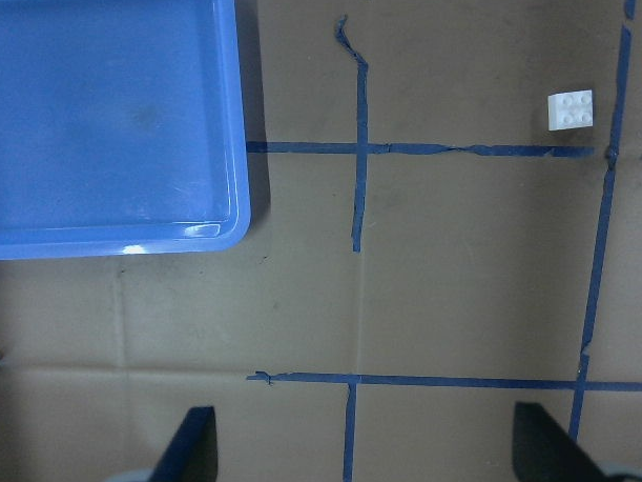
**How far away from the viewer does the spot at 261,361 sit? No need to be exact. Write numbers in words.**
fifty-one centimetres

**Give me the depth of the spot at 328,347. No need to be exact. Write numbers in words.**
fifty-one centimetres

**From the viewpoint of this shot, is the spot at 402,415 under 95 centimetres away? Write 1 for yes and 0 for no.**
1

**What's the spatial distance between the spot at 411,34 and the spot at 402,415? No need to be exact. Write numbers in words.**
thirty-eight centimetres

**Quick one: depth of the spot at 495,380? No need to be exact. Write numbers in words.**
fifty-one centimetres

**distance camera the spot at 411,34
No need to be exact. Write numbers in words.**
forty-four centimetres

